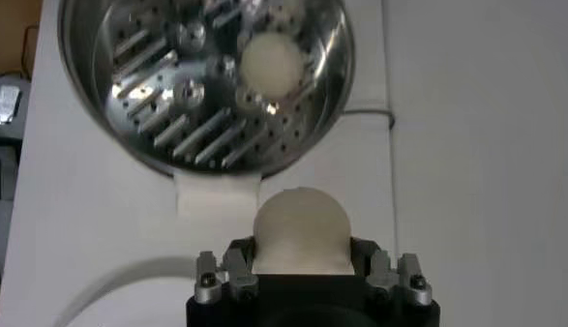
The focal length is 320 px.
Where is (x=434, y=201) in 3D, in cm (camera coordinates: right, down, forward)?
(22.6, 5.7, 47.5)

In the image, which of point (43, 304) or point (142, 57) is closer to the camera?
point (142, 57)

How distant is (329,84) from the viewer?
379 mm

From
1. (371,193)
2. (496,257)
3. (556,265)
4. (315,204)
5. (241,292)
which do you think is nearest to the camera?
(241,292)

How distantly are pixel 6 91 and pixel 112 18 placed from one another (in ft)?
2.823

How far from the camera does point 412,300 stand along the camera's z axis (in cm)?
14.1

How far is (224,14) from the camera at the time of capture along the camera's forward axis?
0.407 meters

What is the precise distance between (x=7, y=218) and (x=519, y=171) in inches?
45.24

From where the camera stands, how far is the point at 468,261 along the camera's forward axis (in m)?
0.404

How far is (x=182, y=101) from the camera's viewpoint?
0.378 meters

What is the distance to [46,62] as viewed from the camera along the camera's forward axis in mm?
498

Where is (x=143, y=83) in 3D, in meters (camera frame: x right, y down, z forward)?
(-0.161, -0.091, 0.371)

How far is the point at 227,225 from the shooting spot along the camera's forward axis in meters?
0.503

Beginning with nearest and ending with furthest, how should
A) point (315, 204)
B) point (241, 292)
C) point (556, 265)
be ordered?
point (241, 292), point (315, 204), point (556, 265)

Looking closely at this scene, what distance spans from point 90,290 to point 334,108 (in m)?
0.418

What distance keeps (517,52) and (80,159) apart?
1.947ft

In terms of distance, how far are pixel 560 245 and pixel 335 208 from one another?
24.6 centimetres

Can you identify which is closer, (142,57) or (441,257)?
(142,57)

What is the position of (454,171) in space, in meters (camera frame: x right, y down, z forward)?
(0.236, 0.012, 0.441)

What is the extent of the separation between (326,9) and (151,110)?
0.234 m

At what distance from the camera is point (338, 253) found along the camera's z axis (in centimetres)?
22.0

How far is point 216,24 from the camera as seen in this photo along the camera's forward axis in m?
0.402

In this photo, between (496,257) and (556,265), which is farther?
(496,257)
